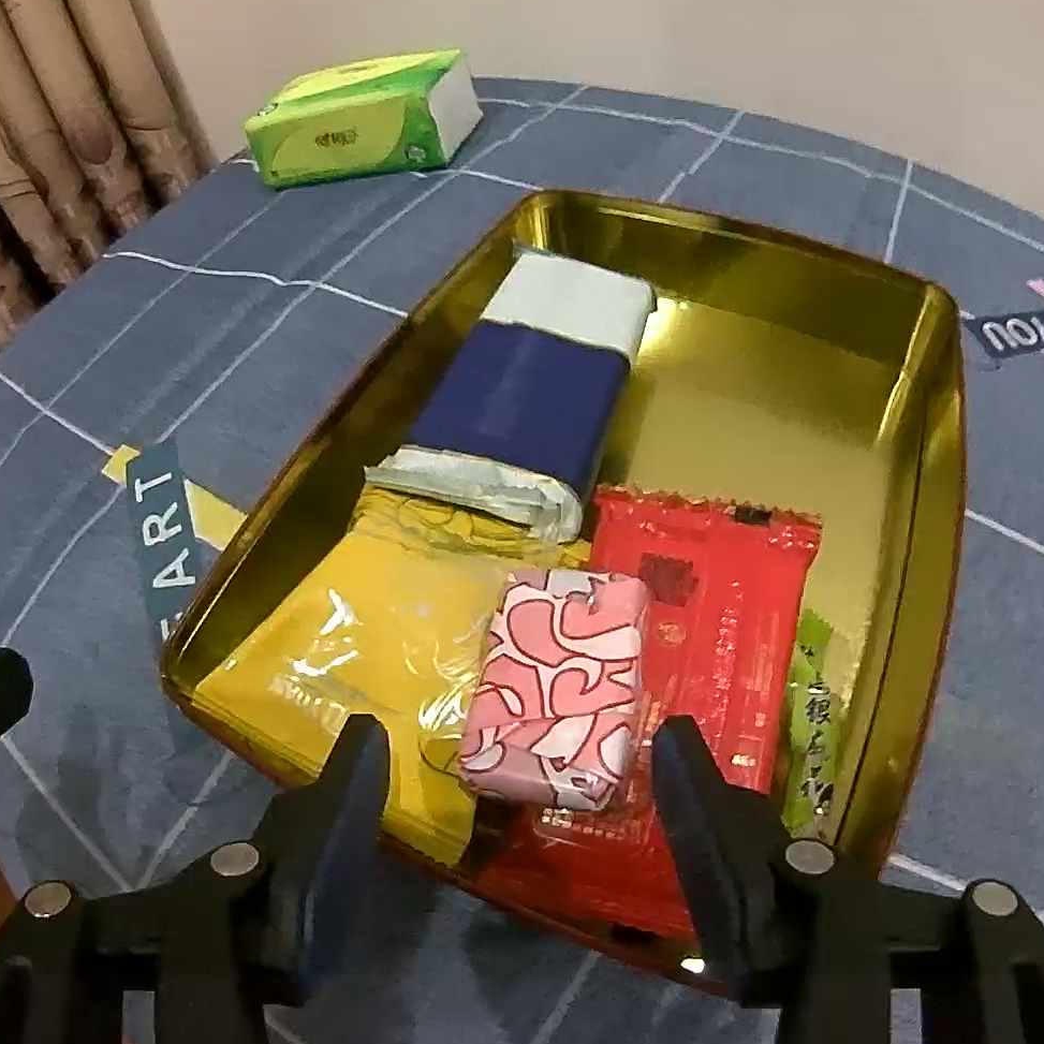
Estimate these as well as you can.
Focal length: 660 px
Someone ordered these by distance from the lens, farthest first: the pink patterned packet at <557, 691>, then the blue-and-white pack. Is that correct or wrong? Answer: Wrong.
If a text caption were centered exactly between the red packet at <714, 605> and the yellow pouch, on which side of the caption would the yellow pouch be: right or left? Answer: Left.
Between the yellow pouch and the pink patterned packet at <557, 691>, which has the smaller pixel column number, counting from the image's left edge: the yellow pouch or the pink patterned packet at <557, 691>? Answer: The yellow pouch.
To nest the pink patterned packet at <557, 691> onto the red packet at <714, 605>, which horizontal direction must the pink patterned packet at <557, 691> move as the camera sees it: right or left? Answer: Right.
A person facing toward the camera: which side of the green packet at <812, 722> is the blue-and-white pack on for them, left or right? Answer: Right.
Turn the picture a quarter turn clockwise: would the green packet at <812, 722> be below or above the blue-and-white pack? Answer: Below.
